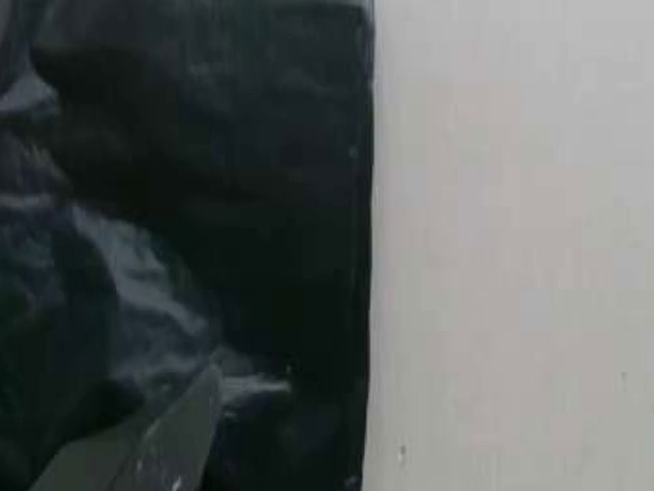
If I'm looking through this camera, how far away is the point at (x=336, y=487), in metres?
Approx. 0.38 m.
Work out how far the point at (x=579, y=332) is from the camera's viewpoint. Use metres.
Approx. 0.40 m.
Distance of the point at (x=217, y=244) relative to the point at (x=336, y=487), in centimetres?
Approx. 13 cm.
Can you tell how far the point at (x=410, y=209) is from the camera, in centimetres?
Approx. 42 cm.
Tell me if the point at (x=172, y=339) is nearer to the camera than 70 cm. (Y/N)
Y.
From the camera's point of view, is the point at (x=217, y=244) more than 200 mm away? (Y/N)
Y.
